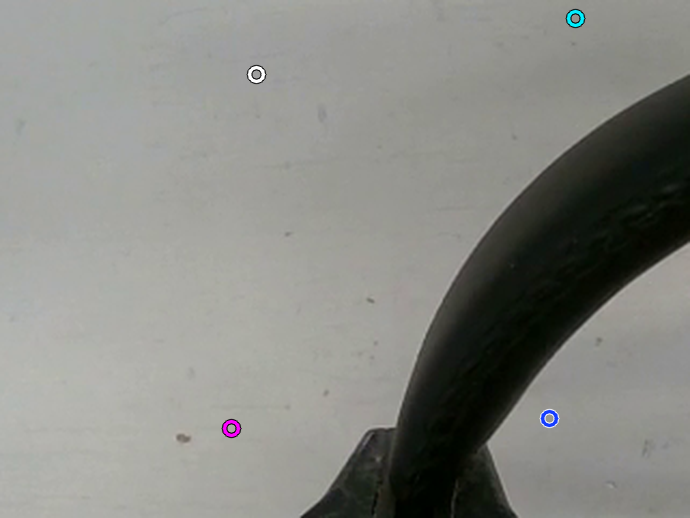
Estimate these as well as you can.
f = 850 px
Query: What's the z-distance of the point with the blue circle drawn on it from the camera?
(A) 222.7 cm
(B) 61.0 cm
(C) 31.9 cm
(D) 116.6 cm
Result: C
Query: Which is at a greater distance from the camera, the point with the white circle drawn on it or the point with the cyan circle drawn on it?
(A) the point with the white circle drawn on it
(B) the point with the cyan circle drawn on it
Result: A
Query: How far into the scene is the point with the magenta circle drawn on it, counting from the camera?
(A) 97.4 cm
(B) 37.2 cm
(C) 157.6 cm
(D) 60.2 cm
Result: B
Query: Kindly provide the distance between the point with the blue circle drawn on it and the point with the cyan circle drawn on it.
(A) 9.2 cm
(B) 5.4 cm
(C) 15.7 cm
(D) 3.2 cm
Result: C
